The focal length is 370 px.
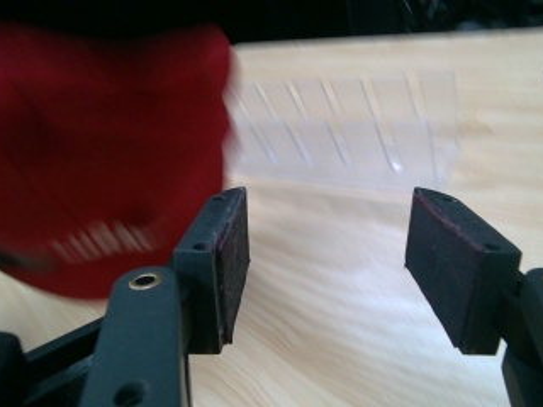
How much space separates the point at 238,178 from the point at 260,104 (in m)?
0.081

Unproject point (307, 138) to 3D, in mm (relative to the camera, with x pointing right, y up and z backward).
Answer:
(30, 53, -297)

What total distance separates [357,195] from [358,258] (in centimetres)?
6.2

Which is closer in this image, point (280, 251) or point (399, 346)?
point (399, 346)

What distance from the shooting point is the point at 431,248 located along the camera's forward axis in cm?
9.0

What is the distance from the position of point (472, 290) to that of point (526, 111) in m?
0.290

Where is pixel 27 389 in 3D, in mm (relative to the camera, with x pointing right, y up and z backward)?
(-41, -31, -64)

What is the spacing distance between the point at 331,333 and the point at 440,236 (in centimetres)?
16.0

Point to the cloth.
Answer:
[100, 236]

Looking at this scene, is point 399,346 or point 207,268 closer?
point 207,268

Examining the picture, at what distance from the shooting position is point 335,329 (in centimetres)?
22.8

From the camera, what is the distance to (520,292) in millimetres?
68

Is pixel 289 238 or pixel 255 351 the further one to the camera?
pixel 289 238

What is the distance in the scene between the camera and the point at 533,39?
13.80 inches

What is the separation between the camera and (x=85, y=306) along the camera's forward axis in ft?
1.094

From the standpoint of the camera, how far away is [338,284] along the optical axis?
24.9 cm

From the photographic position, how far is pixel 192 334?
0.077 metres

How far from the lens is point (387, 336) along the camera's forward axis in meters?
0.212
